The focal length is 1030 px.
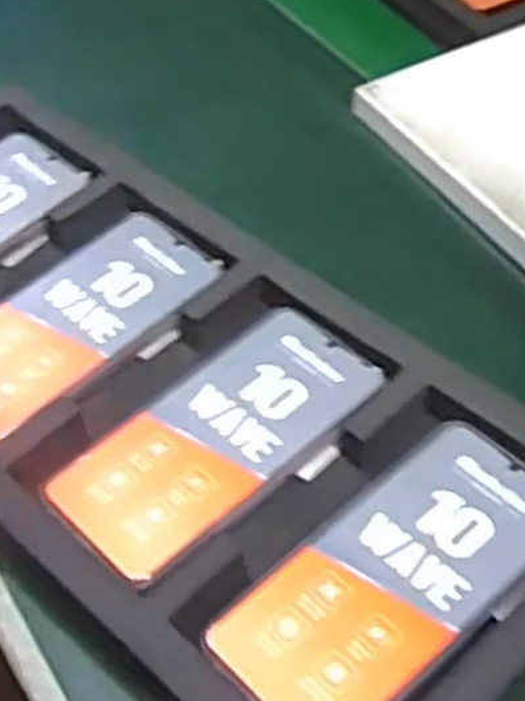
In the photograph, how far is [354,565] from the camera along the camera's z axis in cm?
45.8

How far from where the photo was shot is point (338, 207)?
67.6cm

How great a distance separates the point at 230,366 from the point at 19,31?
15.79 inches

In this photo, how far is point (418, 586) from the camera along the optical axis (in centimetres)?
45.0

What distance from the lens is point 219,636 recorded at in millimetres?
442

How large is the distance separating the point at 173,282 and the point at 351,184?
0.543ft

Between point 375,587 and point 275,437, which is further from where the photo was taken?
point 275,437

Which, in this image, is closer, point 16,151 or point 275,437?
point 275,437

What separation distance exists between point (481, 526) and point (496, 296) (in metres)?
0.179

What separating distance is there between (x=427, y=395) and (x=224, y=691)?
0.182 metres

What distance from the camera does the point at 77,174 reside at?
2.076 ft

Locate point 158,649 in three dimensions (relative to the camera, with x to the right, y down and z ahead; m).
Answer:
(-0.043, 0.126, 0.422)

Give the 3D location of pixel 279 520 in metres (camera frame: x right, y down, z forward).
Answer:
(0.008, 0.080, 0.483)

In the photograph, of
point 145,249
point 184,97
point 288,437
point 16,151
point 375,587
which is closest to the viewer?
point 375,587

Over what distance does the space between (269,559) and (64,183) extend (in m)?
0.285

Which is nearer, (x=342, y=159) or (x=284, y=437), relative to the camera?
(x=284, y=437)

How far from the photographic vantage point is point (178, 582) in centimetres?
45.0

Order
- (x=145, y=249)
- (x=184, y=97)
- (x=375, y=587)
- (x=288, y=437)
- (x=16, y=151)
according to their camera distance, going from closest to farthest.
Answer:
(x=375, y=587)
(x=288, y=437)
(x=145, y=249)
(x=16, y=151)
(x=184, y=97)

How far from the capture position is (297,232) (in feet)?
2.229

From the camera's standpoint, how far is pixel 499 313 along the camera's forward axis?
1.970 ft

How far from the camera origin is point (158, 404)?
0.520m

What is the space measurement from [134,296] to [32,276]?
64 mm

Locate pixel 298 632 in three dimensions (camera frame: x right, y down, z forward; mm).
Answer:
(16, 122, 439)
